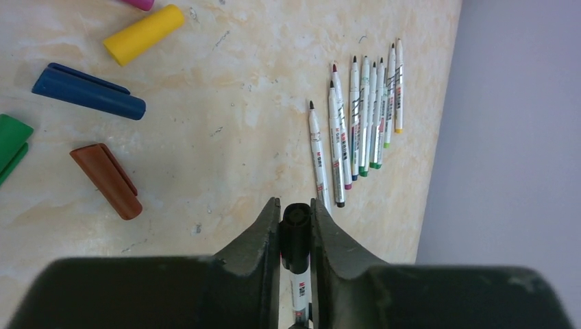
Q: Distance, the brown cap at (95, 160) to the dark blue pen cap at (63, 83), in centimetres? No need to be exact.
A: I get 3 centimetres.
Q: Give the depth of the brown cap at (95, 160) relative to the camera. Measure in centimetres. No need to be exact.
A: Its depth is about 13 centimetres.
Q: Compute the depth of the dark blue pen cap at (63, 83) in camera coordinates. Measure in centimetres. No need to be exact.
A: It's 12 centimetres away.
